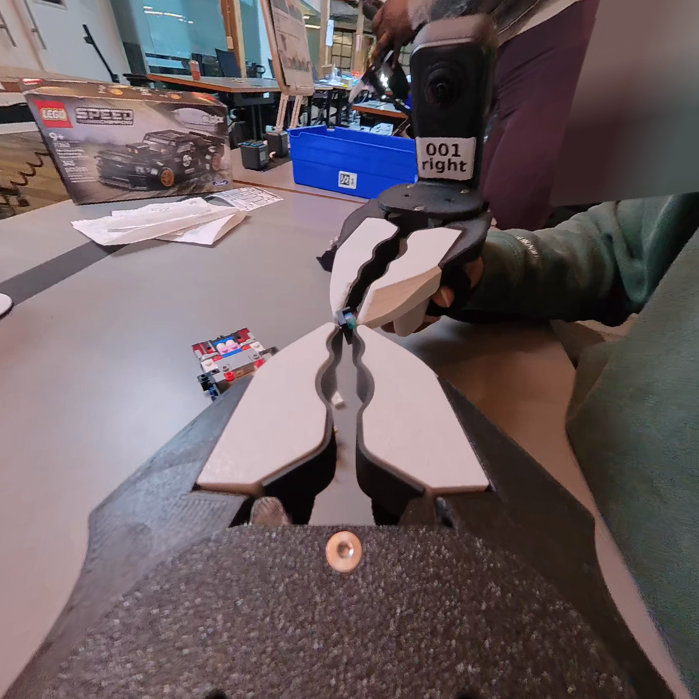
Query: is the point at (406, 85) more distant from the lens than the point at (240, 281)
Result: Yes.
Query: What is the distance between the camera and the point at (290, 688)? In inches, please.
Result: 1.4in.
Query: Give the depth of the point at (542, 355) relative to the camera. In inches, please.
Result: 12.5in.
